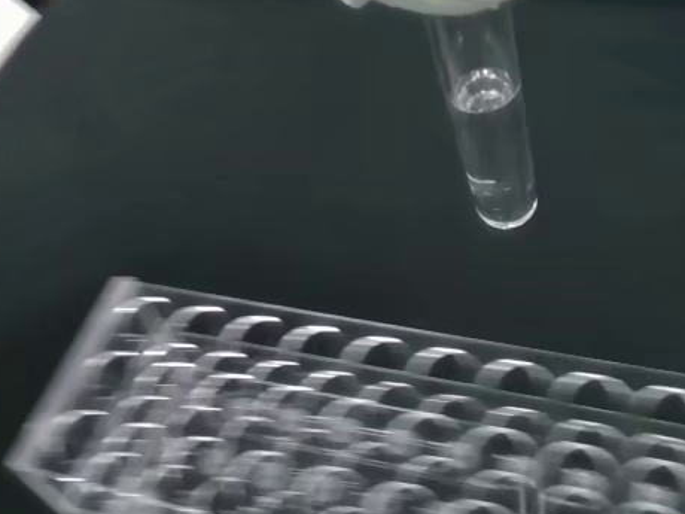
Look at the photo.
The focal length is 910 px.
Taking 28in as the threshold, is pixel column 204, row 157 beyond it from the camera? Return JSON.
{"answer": false}
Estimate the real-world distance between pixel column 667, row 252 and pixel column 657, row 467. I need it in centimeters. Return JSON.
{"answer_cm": 10.2}
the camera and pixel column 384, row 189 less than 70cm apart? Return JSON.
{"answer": true}
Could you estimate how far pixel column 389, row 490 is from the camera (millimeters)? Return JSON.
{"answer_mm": 359}
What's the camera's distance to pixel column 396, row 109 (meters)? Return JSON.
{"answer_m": 0.490}
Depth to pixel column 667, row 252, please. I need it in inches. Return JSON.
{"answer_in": 15.9}
